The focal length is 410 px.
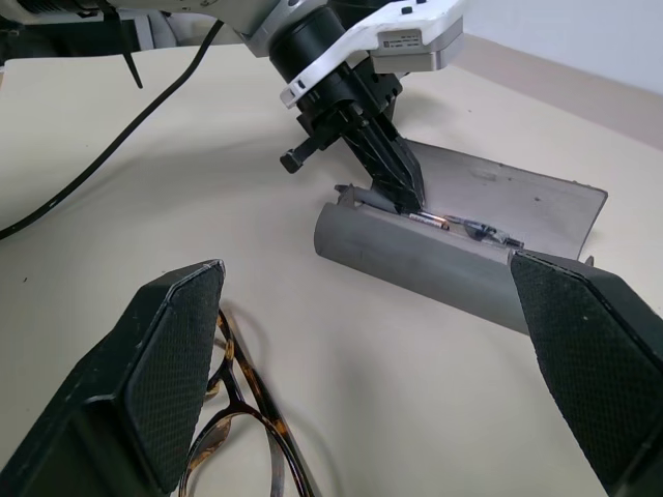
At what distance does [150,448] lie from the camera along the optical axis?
6.2cm

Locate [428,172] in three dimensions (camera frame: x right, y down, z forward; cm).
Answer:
(7.3, -5.3, 28.8)

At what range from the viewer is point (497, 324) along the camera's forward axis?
228 mm

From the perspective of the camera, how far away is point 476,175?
27.6 cm

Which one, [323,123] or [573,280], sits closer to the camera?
[573,280]

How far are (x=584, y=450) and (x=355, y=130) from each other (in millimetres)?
214

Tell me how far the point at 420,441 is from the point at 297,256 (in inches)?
5.38

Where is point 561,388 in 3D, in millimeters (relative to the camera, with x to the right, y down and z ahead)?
(47, 28, 80)

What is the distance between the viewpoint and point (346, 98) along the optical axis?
0.798 feet

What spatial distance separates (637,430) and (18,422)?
227 millimetres

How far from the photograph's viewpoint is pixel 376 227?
0.249m

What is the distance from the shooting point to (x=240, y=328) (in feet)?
0.735

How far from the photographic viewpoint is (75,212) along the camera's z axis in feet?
0.972

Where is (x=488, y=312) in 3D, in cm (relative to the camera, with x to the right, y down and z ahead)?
(9.1, 3.6, 22.6)

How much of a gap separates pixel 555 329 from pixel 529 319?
0.012 metres

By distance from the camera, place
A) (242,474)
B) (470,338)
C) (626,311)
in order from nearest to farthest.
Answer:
(626,311) < (242,474) < (470,338)

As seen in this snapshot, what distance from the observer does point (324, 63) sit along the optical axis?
23.3 centimetres

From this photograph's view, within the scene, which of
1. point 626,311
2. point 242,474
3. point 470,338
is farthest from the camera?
point 470,338

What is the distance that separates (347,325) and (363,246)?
0.164 ft

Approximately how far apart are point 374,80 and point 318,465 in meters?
0.215

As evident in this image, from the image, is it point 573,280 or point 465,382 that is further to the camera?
point 465,382

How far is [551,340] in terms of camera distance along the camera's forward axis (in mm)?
84

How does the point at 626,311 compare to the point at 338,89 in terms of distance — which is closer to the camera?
the point at 626,311
